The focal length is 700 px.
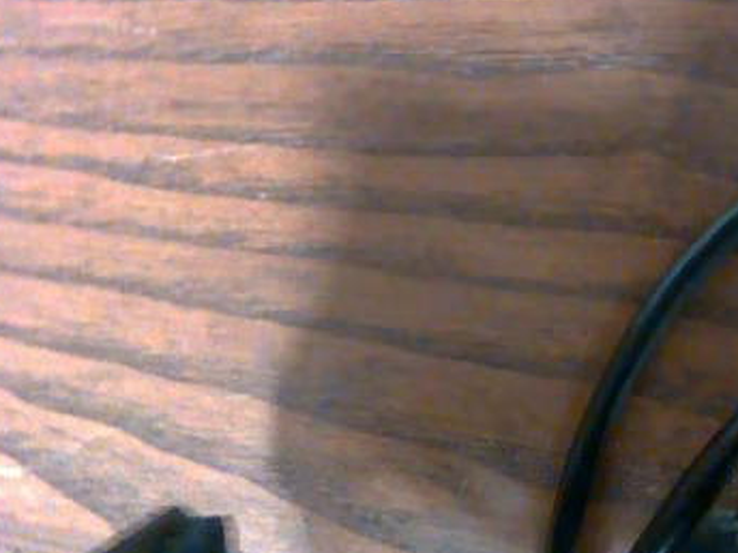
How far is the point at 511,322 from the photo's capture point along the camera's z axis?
0.102 m

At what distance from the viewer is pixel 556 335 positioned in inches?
3.90

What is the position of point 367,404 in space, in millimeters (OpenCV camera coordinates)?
(0, 20, 111)

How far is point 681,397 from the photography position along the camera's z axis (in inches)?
3.64

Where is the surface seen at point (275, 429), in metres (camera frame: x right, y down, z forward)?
(-0.015, 0.026, 0.118)

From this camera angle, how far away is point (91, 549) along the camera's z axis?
0.133m

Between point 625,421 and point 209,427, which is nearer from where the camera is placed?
point 625,421

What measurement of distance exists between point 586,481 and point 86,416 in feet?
0.294

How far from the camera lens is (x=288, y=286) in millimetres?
116

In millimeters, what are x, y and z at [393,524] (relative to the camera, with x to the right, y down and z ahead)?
(4, 40, 110)

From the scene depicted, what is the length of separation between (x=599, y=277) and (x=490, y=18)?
4.1 centimetres

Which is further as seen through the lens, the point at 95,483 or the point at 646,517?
the point at 95,483

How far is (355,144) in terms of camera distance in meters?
0.111

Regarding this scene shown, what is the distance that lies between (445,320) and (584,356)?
22 millimetres

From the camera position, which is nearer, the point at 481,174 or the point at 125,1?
the point at 481,174

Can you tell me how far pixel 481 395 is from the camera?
104 mm

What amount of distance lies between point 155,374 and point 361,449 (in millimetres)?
40

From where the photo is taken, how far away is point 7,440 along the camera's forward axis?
0.140 metres

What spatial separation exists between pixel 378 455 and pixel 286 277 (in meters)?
0.032

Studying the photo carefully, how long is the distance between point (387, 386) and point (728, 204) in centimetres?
5.7

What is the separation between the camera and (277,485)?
0.118m
